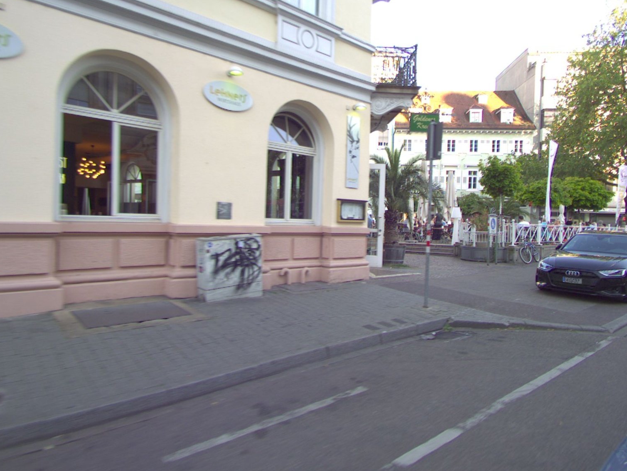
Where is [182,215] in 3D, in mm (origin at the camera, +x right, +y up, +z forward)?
(-2229, 321, 7006)

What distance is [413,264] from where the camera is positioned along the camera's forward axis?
14366mm

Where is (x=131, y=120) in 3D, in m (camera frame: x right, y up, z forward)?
(-3.05, 1.85, 6.84)

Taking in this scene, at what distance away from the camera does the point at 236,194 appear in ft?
25.1

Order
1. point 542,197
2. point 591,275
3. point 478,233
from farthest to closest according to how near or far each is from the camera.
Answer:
point 542,197, point 478,233, point 591,275

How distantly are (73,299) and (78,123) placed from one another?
7076mm

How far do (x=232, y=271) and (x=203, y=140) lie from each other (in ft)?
7.43

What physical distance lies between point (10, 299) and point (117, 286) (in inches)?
56.6

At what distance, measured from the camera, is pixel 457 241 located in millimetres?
17095

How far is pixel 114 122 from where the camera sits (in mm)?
6670

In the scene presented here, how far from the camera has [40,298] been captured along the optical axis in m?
5.64

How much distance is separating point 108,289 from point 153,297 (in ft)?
2.24

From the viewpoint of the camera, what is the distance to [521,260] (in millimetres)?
15495

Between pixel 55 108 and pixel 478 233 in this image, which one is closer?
pixel 55 108

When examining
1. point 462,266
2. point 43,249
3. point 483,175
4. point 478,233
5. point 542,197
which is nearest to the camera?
point 43,249

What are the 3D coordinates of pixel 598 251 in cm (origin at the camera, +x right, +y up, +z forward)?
(624, -33, 909)

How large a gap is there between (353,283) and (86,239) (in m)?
5.23

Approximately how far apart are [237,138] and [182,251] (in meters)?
2.25

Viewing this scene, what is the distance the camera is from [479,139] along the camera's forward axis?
44.6 metres

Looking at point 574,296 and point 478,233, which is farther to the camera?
point 478,233

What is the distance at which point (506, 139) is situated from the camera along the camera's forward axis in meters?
44.4

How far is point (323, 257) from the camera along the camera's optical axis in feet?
31.1

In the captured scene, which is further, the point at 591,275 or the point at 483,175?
the point at 483,175
